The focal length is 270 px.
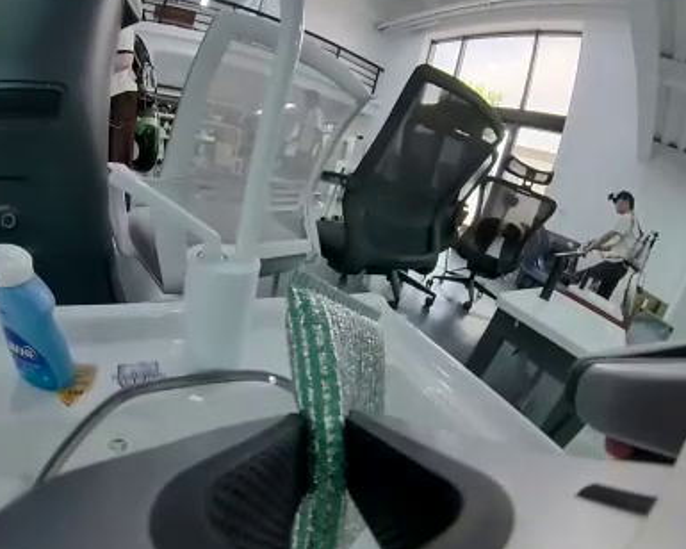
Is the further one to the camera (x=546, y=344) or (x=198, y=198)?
(x=546, y=344)

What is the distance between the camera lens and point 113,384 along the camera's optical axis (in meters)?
0.166

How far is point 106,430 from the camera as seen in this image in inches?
5.48

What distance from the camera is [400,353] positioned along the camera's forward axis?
32.2cm

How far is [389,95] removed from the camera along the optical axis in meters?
5.530

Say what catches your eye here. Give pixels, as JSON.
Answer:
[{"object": "blue bottle", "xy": [32, 335]}]

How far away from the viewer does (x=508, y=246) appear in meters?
1.805

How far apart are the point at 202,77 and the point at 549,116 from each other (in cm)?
523.1

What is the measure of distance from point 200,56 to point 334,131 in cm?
39.0

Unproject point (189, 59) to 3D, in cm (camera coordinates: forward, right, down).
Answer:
(373.5, -268.5, -397.2)

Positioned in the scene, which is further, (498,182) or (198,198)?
(498,182)

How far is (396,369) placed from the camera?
0.302m

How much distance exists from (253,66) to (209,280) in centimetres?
44.2

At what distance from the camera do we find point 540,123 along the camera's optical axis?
361.8 cm

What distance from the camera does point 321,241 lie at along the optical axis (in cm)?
85.4

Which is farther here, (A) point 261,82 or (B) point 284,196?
(B) point 284,196

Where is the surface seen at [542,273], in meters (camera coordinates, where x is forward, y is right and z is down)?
(1.867, 1.551, -0.020)

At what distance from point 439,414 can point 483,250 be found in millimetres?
1882
